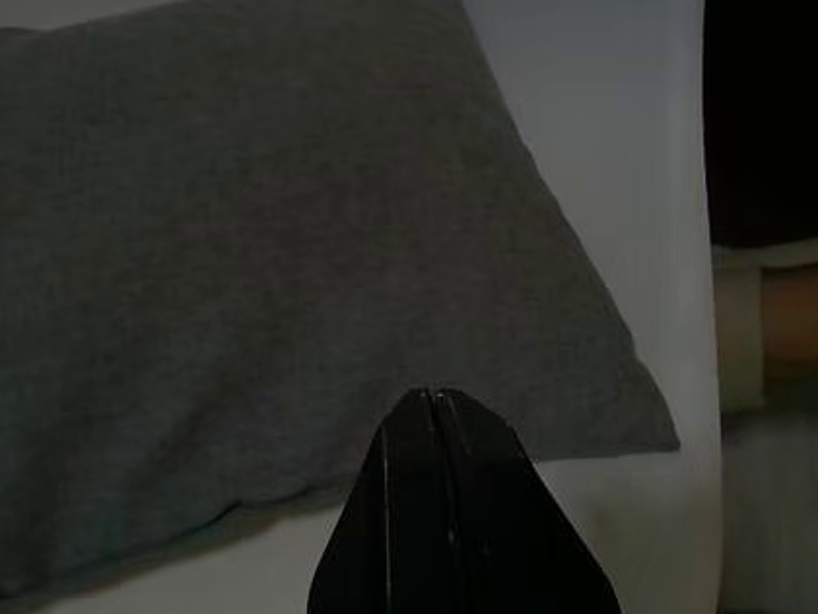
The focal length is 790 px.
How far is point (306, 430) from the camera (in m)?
0.280
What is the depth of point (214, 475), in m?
0.278
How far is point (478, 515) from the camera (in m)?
0.081
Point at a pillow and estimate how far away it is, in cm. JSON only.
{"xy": [103, 288], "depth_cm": 26.4}
